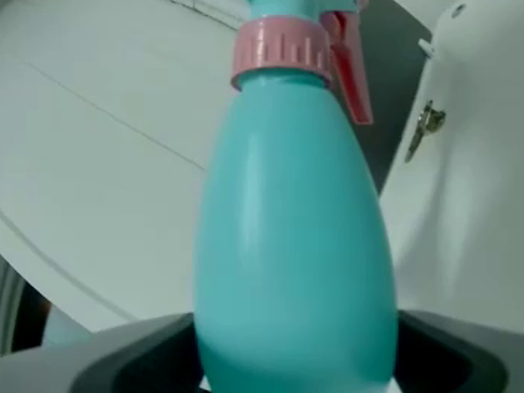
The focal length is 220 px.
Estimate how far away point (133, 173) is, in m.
0.536
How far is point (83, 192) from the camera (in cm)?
48.7
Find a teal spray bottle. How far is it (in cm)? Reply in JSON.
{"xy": [294, 278], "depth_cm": 6.4}
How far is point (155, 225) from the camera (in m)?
0.537
